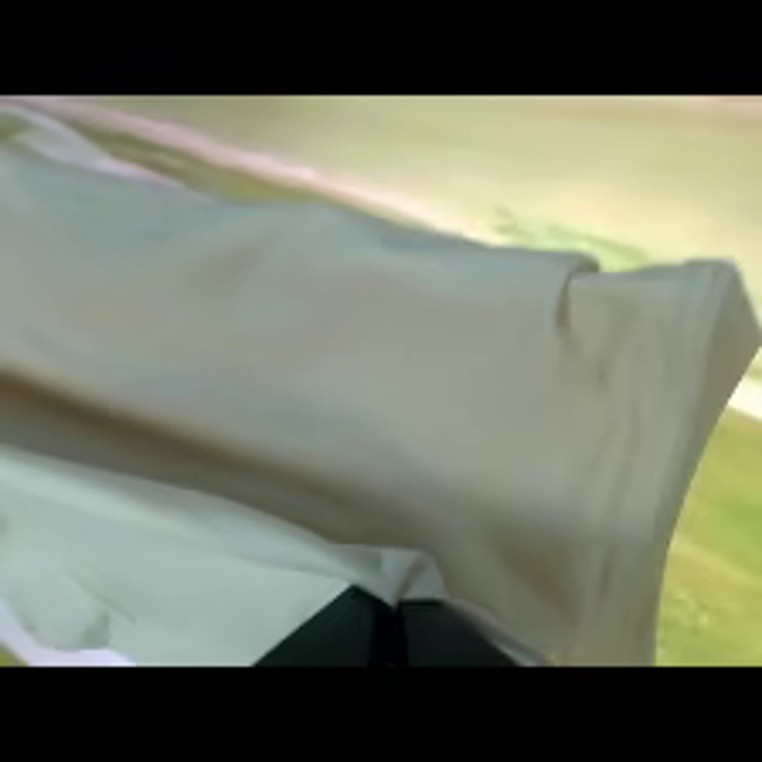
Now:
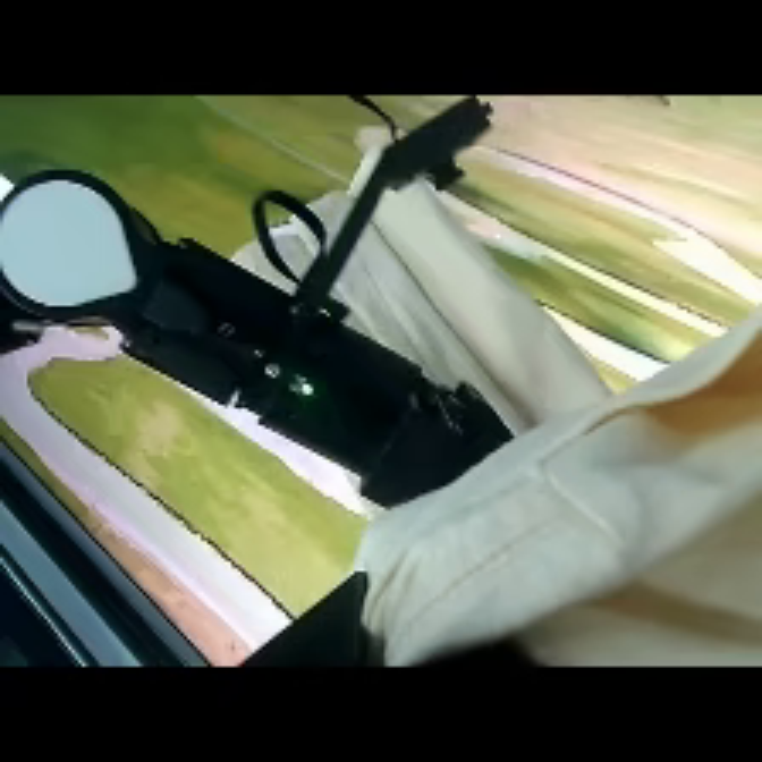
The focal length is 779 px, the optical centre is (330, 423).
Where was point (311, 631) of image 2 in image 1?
on the gripper
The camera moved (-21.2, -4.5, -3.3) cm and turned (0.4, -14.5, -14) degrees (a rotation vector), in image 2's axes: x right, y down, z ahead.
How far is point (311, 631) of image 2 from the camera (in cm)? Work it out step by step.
Match in image 1: it moves with the camera, so can't triangulate
Depth by eye ≈ 12.6 cm
